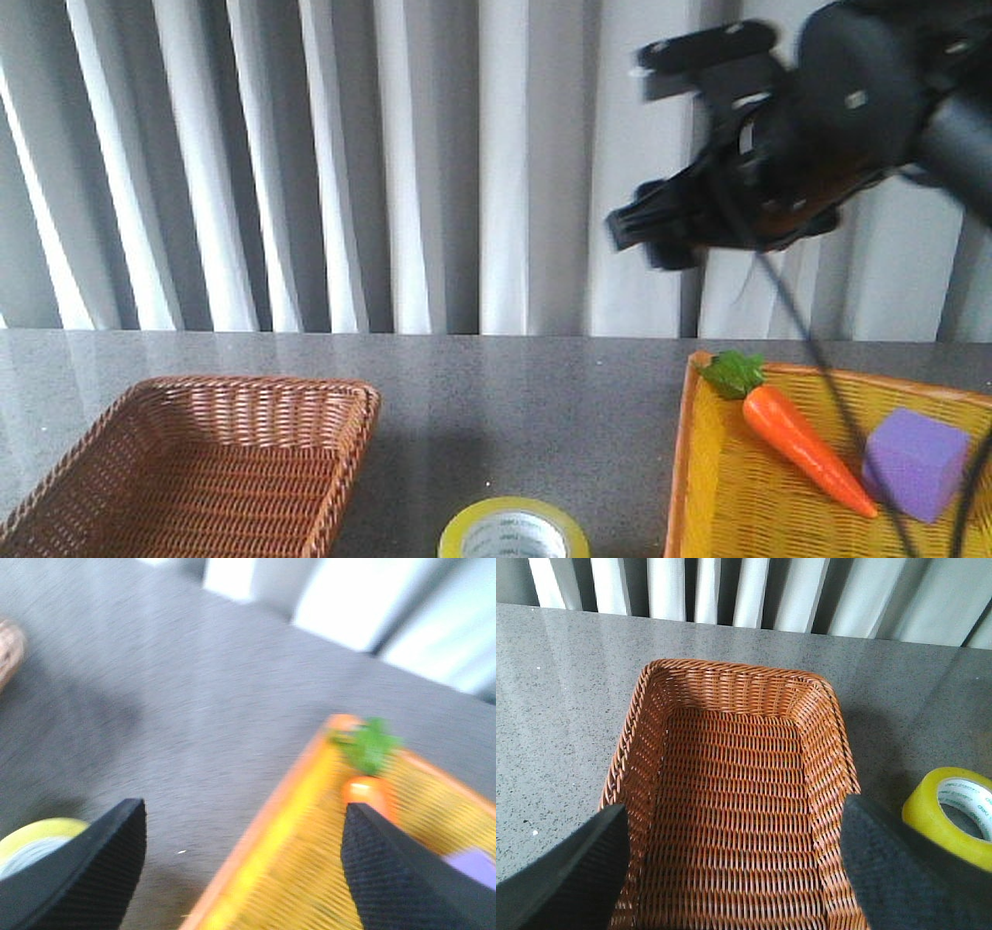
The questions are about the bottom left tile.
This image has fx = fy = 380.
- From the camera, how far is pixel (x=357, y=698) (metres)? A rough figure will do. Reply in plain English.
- The depth of pixel (x=357, y=698) is 0.49 metres.
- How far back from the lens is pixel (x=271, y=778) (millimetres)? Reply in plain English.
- The distance from the camera to pixel (x=271, y=778) is 418 millimetres.
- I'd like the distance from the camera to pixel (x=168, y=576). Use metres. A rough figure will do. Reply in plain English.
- The range from the camera to pixel (x=168, y=576) is 0.52 metres.
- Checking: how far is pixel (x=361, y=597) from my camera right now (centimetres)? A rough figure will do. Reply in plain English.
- The estimated depth of pixel (x=361, y=597) from the camera is 46 centimetres.
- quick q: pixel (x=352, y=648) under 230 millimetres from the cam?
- no
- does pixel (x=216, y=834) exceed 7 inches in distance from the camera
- yes
